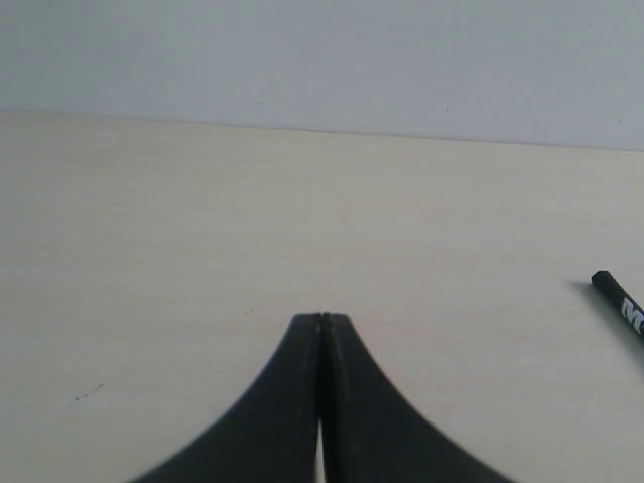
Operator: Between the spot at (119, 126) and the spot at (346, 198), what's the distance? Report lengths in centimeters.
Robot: 32.4 centimeters
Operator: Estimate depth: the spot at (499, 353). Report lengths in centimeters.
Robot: 36.8 centimeters
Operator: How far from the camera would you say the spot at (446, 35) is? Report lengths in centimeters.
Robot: 62.6 centimeters
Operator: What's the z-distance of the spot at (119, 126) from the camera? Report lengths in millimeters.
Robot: 647 millimeters
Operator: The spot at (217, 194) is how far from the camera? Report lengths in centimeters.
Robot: 52.5 centimeters
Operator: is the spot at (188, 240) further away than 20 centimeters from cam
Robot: Yes
